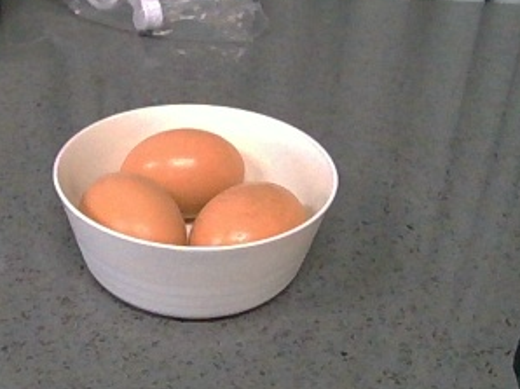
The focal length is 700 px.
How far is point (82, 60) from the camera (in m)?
0.519
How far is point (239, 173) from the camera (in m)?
0.317
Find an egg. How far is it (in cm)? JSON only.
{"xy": [253, 211], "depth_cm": 26.5}
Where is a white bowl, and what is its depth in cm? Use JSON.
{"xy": [194, 283], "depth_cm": 25.5}
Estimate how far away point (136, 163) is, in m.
0.312
